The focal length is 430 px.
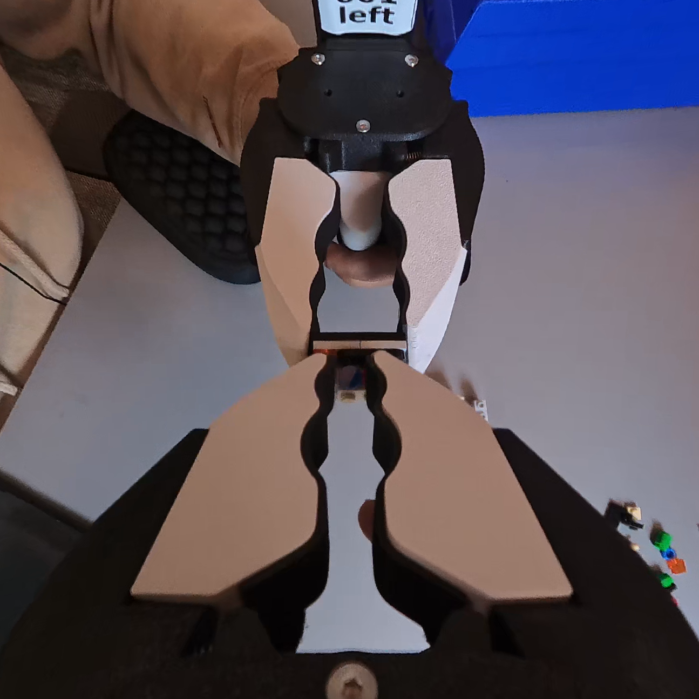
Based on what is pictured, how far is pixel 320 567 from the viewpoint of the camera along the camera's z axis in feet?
0.228

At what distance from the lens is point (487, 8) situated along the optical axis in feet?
0.936

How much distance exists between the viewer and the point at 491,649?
0.058 meters

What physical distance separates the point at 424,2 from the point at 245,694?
485 mm

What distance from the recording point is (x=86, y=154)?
18.89 inches

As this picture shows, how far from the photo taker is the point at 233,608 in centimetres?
6.0

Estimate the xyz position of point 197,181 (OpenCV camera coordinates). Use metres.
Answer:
(-0.116, -0.126, 0.347)

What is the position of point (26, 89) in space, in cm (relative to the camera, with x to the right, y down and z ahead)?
(-67.4, -53.3, 96.7)

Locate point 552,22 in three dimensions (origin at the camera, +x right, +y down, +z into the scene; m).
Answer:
(0.130, -0.206, 0.297)

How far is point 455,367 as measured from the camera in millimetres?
319

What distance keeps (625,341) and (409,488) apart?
313 mm

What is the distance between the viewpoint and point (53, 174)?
0.319 meters

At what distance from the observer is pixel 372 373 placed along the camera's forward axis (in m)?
0.119

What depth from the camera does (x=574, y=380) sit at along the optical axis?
0.315 metres
